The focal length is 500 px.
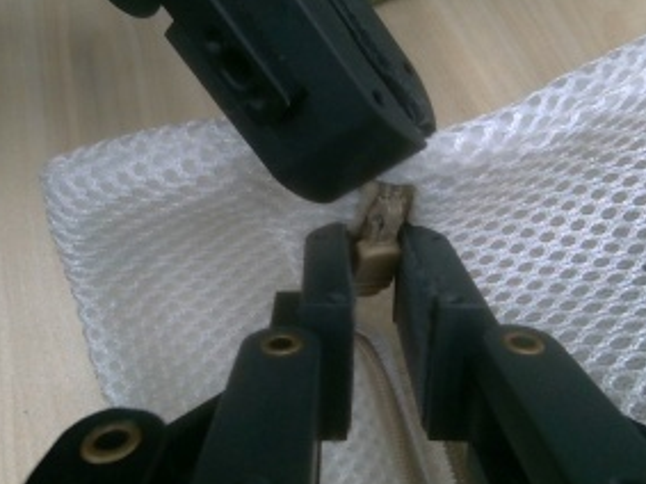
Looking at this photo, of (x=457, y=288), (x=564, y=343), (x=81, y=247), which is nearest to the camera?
(x=457, y=288)

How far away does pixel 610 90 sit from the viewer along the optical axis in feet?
0.484

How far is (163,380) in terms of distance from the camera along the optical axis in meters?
0.123

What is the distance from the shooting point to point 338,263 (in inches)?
3.54

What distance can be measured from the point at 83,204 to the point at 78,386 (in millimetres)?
54

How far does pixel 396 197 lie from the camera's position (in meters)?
0.101

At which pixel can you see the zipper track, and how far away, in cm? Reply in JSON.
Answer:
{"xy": [414, 460], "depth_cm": 12.8}

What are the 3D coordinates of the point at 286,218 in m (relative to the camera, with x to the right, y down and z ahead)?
(-0.010, -0.006, 0.131)

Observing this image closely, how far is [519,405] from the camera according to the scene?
6.0 centimetres

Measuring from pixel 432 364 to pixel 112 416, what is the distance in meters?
0.046

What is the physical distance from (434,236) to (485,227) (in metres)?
0.053

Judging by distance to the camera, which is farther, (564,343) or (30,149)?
(30,149)

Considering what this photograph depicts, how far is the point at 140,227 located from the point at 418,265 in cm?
8.3

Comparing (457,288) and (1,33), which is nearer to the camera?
(457,288)

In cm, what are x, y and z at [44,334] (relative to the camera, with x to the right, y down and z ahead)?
(-8.5, 2.8, 15.1)

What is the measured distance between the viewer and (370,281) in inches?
4.24

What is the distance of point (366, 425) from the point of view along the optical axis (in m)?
0.128

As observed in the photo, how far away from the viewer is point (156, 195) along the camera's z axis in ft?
0.434
